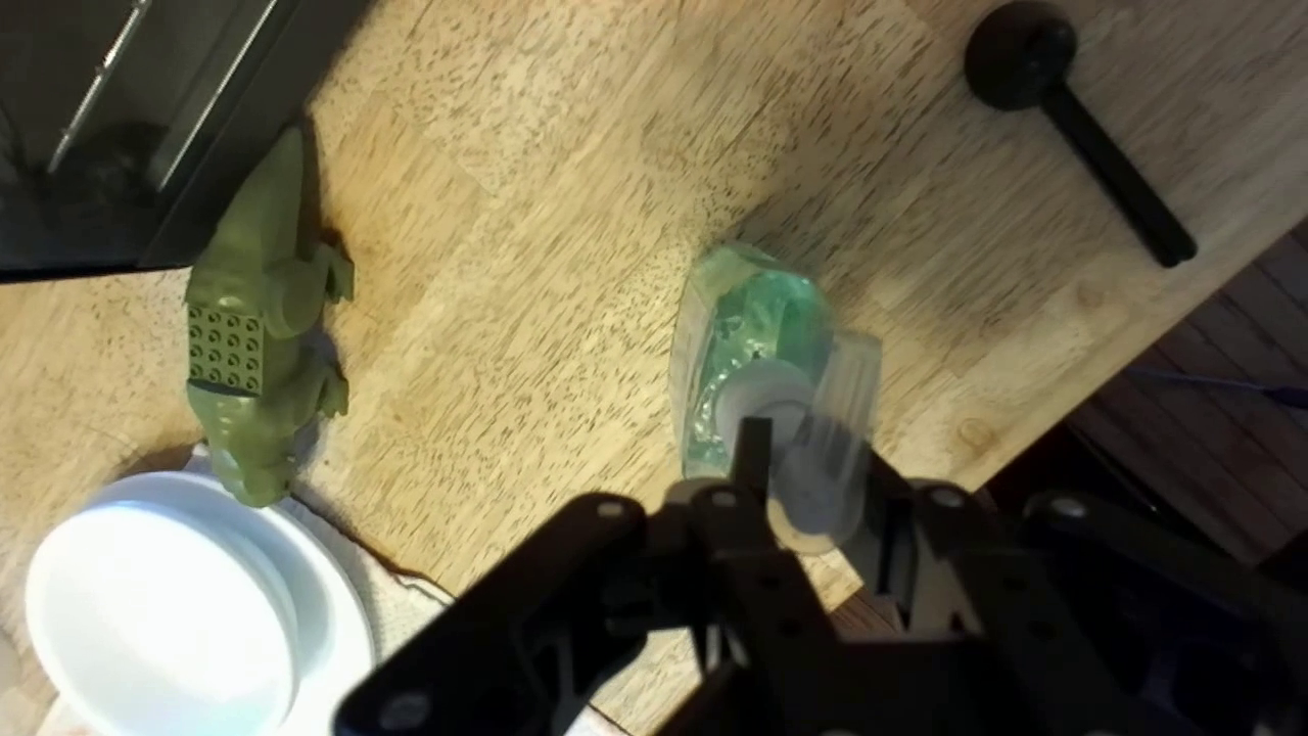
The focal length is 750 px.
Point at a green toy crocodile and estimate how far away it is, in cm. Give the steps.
Location: (266, 384)
Endpoints: (269, 152), (269, 503)
Span in pixels = 503 − 152 = 351 px
True span ≈ 14.7 cm
Depth = focal length × true span / span in pixels = 750 × 14.7 / 351 = 31.4 cm
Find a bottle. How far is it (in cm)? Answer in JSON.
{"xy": [751, 330], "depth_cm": 20.1}
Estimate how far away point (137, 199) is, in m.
0.271
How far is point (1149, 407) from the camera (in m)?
1.132
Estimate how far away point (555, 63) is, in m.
0.291
